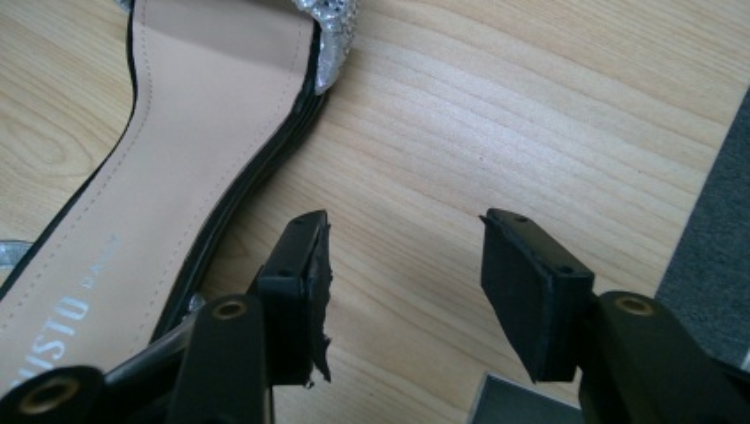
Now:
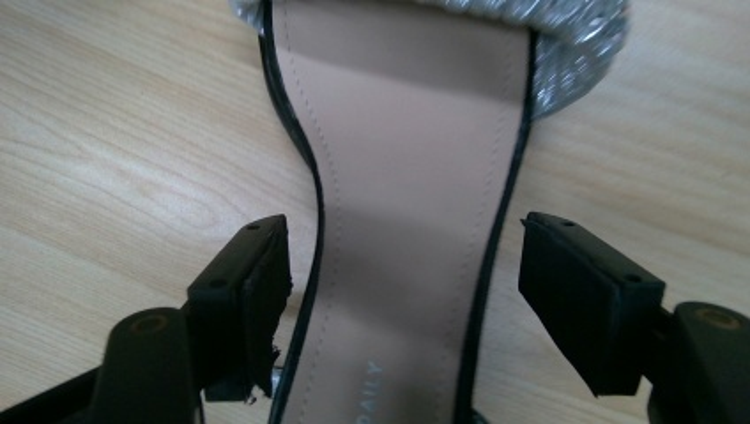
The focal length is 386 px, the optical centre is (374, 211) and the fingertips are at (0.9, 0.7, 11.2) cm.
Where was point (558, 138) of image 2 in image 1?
[351, 118]
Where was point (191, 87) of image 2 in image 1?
[76, 54]
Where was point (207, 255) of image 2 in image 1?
[50, 187]
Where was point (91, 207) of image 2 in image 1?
out of view
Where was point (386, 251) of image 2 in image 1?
[166, 157]
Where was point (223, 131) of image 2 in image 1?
[91, 88]
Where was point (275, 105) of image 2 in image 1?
[128, 65]
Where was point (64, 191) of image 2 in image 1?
out of view
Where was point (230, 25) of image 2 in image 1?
[116, 13]
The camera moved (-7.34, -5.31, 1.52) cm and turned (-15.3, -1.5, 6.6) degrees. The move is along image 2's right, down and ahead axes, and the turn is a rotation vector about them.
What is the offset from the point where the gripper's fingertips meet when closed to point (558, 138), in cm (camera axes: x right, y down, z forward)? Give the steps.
Same point in image 1: (351, 118)
Lens distortion: small
Corrected for the turn = (351, 118) rotated by (15.3, 1.5, -6.6) degrees = (341, 2)
Parallax in x = 341 − 558 = -217 px
Pixels from centre = 341 − 374 = -33 px
Depth = (focal length × move right − pixels from centre × move ahead) / parallax = (386 × (-7.34) − (-33) × 1.52) / (-217) = (-2833.24 − (-50.16)) / (-217) = -2783.08 / (-217) = 12.8 cm
Right of the camera = (x − centre x) × depth / focal length = (558 − 374) × 12.8 / 386 = 6.1 cm
Down from the camera = (y − centre y) × depth / focal length = (138 − 211) × 12.8 / 386 = -2.4 cm
Offset = (right, down, depth) − fingertips = (6.1, -2.4, 12.8) − (0.9, 0.7, 11.2) = (5.2, -3.1, 1.6) cm
Would the fingertips close on that exact spot? no
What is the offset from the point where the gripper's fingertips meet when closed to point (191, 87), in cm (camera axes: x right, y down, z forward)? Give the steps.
Same point in image 1: (76, 54)
Lens distortion: small
Corrected for the turn = (76, 54) rotated by (15.3, 1.5, -6.6) degrees = (25, -36)
Parallax in x = 25 − 191 = -166 px
Pixels from centre = 25 − 374 = -349 px
Depth = (focal length × move right − pixels from centre × move ahead) / parallax = (386 × (-7.34) − (-349) × 1.52) / (-166) = (-2833.24 − (-530.48)) / (-166) = -2302.76 / (-166) = 13.9 cm
Right of the camera = (x − centre x) × depth / focal length = (191 − 374) × 13.9 / 386 = -6.6 cm
Down from the camera = (y − centre y) × depth / focal length = (87 − 211) × 13.9 / 386 = -4.5 cm
Offset = (right, down, depth) − fingertips = (-6.6, -4.5, 13.9) − (0.9, 0.7, 11.2) = (-7.5, -5.2, 2.7) cm
Would the fingertips close on that exact spot? no
